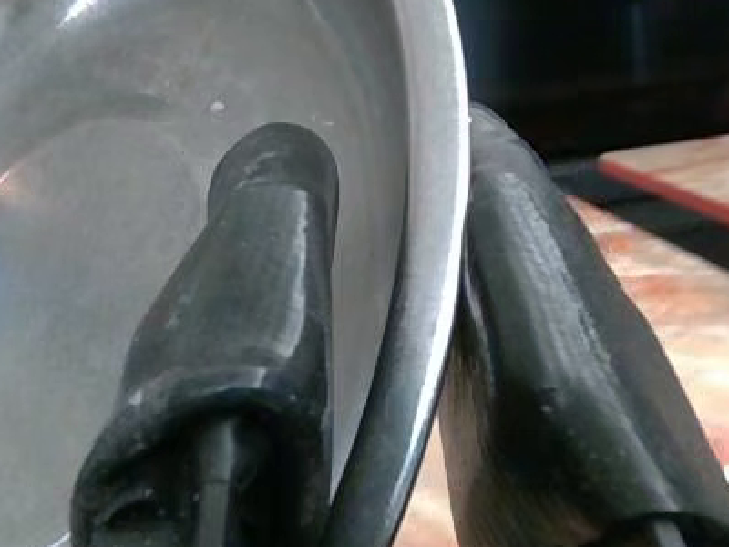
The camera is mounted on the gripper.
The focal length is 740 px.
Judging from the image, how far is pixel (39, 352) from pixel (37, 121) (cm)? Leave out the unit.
6.0
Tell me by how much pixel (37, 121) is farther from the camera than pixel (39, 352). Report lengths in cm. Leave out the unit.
2.7
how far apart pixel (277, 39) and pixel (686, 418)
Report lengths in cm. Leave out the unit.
9.3
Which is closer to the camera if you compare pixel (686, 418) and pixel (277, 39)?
pixel (686, 418)
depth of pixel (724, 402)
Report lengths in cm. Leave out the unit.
39.3
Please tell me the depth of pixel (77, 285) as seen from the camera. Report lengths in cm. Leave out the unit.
14.1
